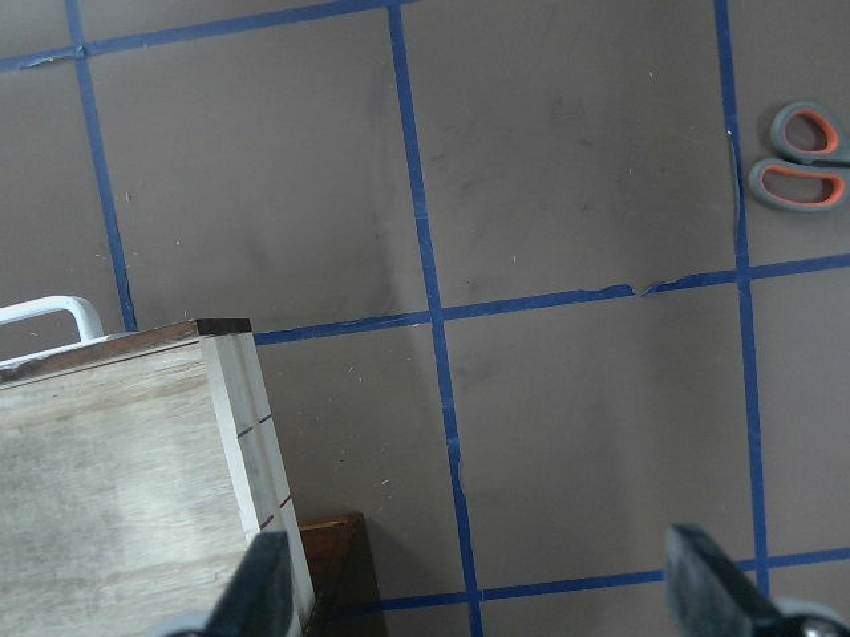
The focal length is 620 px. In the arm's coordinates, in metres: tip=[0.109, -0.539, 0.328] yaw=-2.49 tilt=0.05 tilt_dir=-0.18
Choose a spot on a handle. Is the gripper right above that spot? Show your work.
Handle: pixel (825, 175)
Where the gripper would land: (460, 364)
Gap right in the picture ≈ 0.275 m
Gap up in the picture ≈ 0.138 m
Picture right, in the arm's axes = (cos(yaw), sin(yaw)) = (cos(-2.49), sin(-2.49)) = (-0.795, -0.606)
Picture up, in the arm's axes = (-sin(yaw), cos(yaw)) = (0.606, -0.795)
Move = gap right * picture right + gap up * picture up = 0.275 * (-0.795, -0.606) + 0.138 * (0.606, -0.795) = (-0.135, -0.276) m
New position = tip + move = (0.109, -0.539) + (-0.135, -0.276) = (-0.026, -0.815) m
Length of the move = sqrt((-0.135)^2 + (-0.276)^2) = 0.307 m
Lined up (within 0.02 m)? 0.307 >= 0.02, so no
